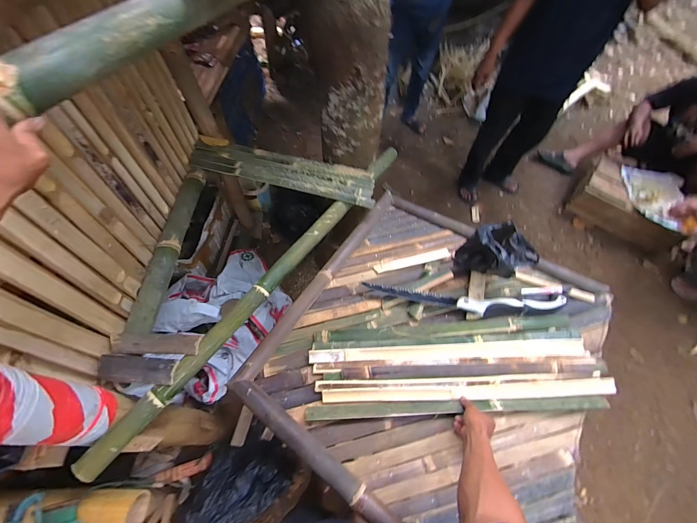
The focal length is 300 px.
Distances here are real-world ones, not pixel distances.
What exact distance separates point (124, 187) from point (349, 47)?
73.8cm

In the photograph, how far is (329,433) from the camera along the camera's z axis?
72.9 cm

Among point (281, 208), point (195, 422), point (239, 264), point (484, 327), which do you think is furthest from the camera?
point (281, 208)

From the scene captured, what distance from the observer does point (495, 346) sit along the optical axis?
82.3cm

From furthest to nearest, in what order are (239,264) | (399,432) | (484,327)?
1. (239,264)
2. (484,327)
3. (399,432)

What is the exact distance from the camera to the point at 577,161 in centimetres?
201.8

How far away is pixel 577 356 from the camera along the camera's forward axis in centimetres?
78.6

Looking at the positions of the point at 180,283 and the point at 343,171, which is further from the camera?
the point at 180,283

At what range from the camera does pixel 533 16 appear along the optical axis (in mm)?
1288

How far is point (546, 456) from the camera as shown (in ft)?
2.294

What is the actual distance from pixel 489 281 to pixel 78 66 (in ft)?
3.328

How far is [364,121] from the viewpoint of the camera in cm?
98.8

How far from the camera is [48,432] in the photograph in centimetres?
55.2

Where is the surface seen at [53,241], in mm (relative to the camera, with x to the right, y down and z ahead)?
(-629, -43, 641)

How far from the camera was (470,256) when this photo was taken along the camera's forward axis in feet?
2.874

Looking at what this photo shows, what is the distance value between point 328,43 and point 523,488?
1197 mm

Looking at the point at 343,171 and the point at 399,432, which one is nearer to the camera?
the point at 399,432

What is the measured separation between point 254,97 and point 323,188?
1640 mm

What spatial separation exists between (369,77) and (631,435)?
1.648m

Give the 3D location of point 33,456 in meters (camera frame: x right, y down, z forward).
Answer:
(-0.670, 0.415, 0.638)

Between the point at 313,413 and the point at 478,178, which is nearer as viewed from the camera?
the point at 313,413

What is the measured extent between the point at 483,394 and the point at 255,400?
0.572 metres

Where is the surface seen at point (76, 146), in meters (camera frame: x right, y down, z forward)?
(-0.634, -0.268, 0.703)
